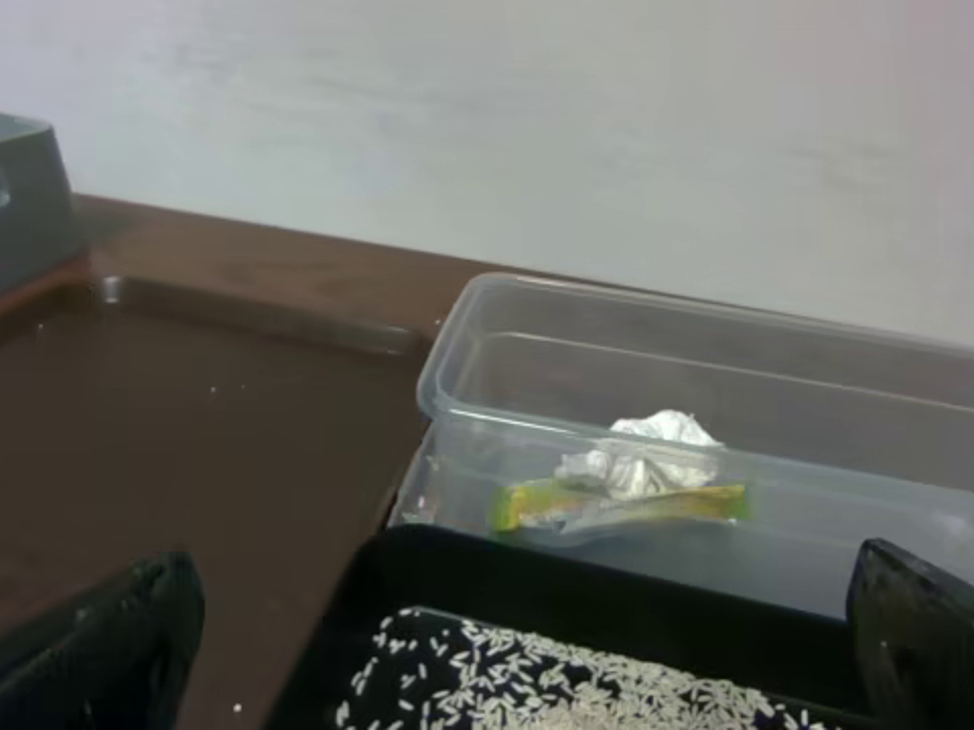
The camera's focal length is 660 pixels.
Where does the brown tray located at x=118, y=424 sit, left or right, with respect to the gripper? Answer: left
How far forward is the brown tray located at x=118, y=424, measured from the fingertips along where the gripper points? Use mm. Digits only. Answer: 245
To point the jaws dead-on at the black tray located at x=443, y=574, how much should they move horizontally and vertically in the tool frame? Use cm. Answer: left: 2.8; down: 11.8
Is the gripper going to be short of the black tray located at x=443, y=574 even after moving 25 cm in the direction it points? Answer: no
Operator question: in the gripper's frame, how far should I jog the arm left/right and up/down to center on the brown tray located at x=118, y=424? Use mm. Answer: left: 221; down: 112
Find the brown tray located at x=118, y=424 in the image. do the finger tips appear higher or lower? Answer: lower
